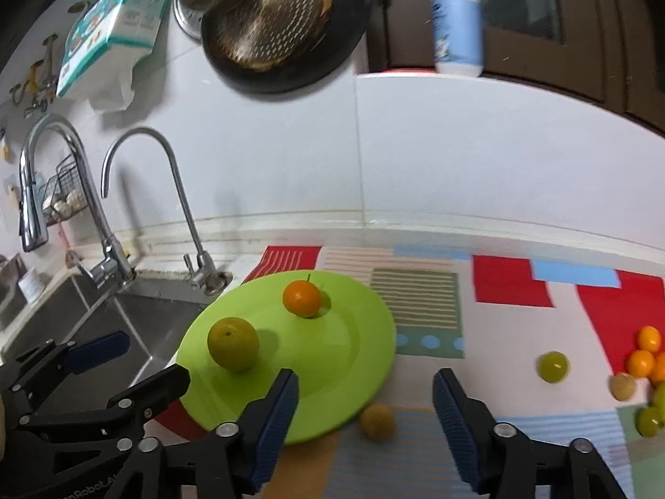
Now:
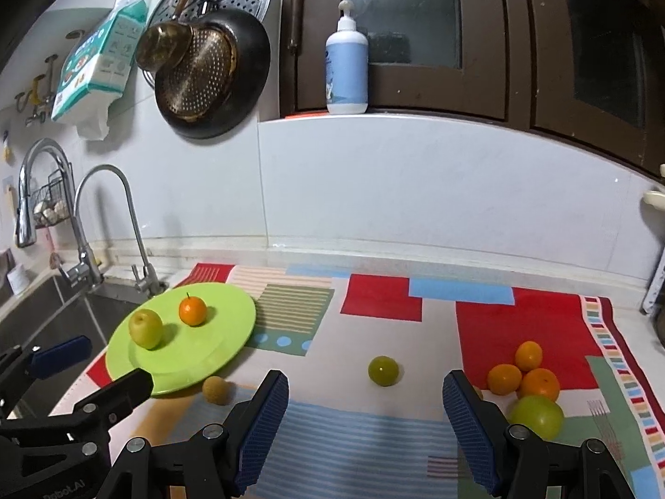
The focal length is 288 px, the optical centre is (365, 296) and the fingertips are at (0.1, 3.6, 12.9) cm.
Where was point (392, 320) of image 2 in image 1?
[529, 307]
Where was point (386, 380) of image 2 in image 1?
[560, 376]
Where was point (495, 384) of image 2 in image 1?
[635, 370]
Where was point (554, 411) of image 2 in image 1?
out of view
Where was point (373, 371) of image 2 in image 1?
[544, 367]
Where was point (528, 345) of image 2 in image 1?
[647, 329]
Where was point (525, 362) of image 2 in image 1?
[648, 346]
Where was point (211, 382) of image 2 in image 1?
[377, 413]
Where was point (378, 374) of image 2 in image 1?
[553, 370]
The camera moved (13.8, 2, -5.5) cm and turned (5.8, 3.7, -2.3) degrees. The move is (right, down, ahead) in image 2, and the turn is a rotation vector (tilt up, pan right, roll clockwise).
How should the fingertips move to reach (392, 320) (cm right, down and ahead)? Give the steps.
Match in image 1: (529, 307)
Lens distortion: too large to triangulate
Depth by eye ≈ 36.2 cm
Right of the camera = (x − centre x) × depth / focal length = (392 − 365) × 36.2 / 288 = 3.4 cm
Down from the camera = (y − centre y) × depth / focal length = (320 − 296) × 36.2 / 288 = 3.0 cm
From the fingertips = (right, down, depth) − fingertips = (3.4, 3.0, 36.2) − (0.1, 3.6, 12.9) = (3.3, -0.6, 23.3) cm
Between the fingers? no
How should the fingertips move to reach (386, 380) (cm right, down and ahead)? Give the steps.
Match in image 1: (560, 376)
Lens distortion: too large to triangulate
Depth by eye ≈ 26.5 cm
Right of the camera ≈ 2.0 cm
Down from the camera ≈ 8.0 cm
From the fingertips = (right, down, depth) − fingertips = (2.0, 8.0, 26.5) − (0.1, 3.6, 12.9) = (1.9, 4.4, 13.6) cm
Between the fingers? no
